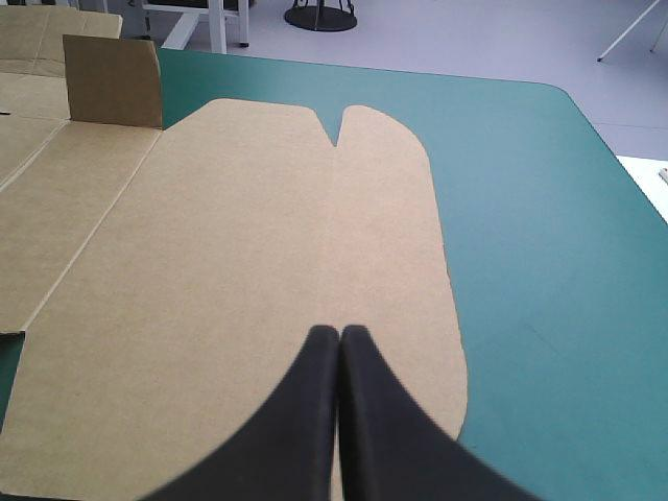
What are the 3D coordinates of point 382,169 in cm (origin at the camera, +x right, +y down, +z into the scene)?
(4.9, -5.6, 51.1)

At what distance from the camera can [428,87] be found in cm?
68.8

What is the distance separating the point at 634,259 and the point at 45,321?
0.45 metres

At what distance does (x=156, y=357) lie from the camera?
31.3cm

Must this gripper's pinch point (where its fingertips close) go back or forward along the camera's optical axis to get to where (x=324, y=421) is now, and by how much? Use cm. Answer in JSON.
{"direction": "back", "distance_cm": 4.3}

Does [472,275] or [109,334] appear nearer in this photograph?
[109,334]

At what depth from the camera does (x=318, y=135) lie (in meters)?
0.55

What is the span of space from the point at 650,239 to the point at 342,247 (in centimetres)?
28.2

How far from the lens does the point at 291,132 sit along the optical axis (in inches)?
21.72

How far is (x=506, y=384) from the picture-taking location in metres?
0.33

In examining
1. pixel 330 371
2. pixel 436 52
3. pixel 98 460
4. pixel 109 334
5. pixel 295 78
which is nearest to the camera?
pixel 330 371

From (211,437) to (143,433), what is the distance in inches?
1.40

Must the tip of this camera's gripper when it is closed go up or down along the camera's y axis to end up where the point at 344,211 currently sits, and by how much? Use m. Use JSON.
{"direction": "up", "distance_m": 0.045}

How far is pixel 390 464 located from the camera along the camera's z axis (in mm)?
67

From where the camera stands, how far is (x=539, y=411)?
1.034ft

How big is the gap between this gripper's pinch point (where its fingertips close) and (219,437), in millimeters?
187

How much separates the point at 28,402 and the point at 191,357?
8.7 centimetres

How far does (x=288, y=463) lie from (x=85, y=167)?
0.45 meters

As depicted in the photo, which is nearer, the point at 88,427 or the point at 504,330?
the point at 88,427

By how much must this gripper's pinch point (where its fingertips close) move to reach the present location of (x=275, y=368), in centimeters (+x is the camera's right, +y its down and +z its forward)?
(-3.7, 5.5, 19.4)

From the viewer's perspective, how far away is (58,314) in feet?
1.08

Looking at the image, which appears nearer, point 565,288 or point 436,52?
point 565,288

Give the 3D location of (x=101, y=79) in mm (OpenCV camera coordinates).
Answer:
(-220, -139, 495)

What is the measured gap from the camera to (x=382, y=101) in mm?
638

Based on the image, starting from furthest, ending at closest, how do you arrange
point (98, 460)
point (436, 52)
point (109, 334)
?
point (436, 52), point (109, 334), point (98, 460)

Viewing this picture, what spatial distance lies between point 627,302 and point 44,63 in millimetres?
635

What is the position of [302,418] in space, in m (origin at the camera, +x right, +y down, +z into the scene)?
(-0.005, 0.030, 0.080)
